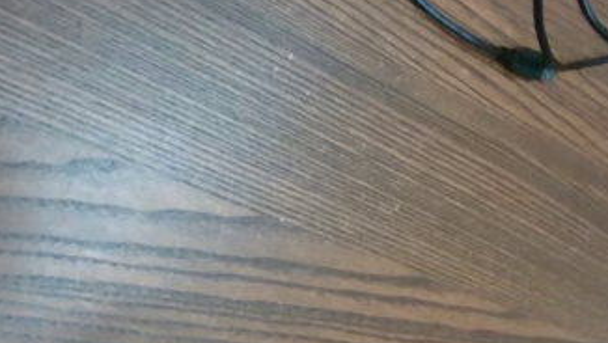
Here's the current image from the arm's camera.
**Question:** i need the depth for the spot at (457, 81)
Options: 35.4cm | 23.2cm
**Answer:** 35.4cm

**Question:** Determine the distance from the spot at (386, 246) to the spot at (101, 6).
Options: 10.7cm | 18.3cm
**Answer:** 18.3cm

**Question:** How far is the spot at (168, 142) located from the spot at (25, 258)?
Options: 37.2cm | 17.1cm | 7.8cm
**Answer:** 7.8cm

**Question:** Give the depth of the spot at (105, 284) relative to the camera.
Options: 40.5cm | 25.9cm
**Answer:** 25.9cm

**Question:** dist the spot at (573, 49) to the spot at (457, 81)?
Options: 2.3cm | 1.1cm | 4.8cm | 10.0cm
**Answer:** 10.0cm

**Question:** Estimate the distance between the camera and the spot at (101, 6).
Options: 279.3cm | 58.4cm | 26.7cm | 127.7cm
**Answer:** 26.7cm

**Question:** What's the depth to the spot at (25, 258)?
Options: 15.3cm | 9.5cm | 24.5cm | 5.9cm
**Answer:** 24.5cm

**Question:** Between the spot at (168, 142) and the spot at (573, 49), what's closest to the camera?
Options: the spot at (573, 49) | the spot at (168, 142)
**Answer:** the spot at (168, 142)

